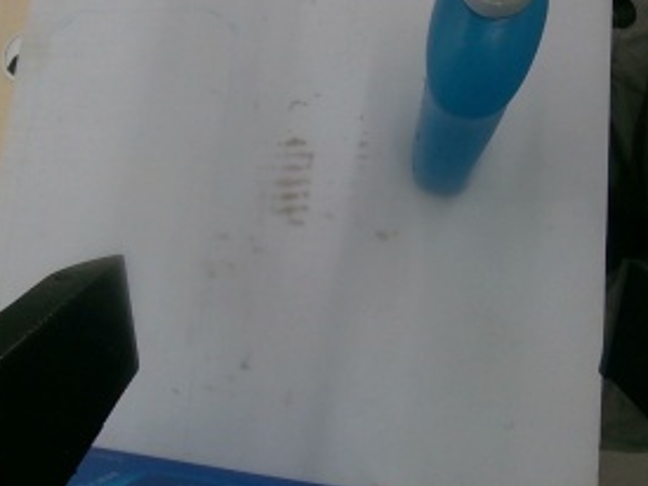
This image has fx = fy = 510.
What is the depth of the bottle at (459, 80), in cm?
23.8
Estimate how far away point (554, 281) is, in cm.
36.9
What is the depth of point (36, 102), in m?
0.45
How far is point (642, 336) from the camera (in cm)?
8.3
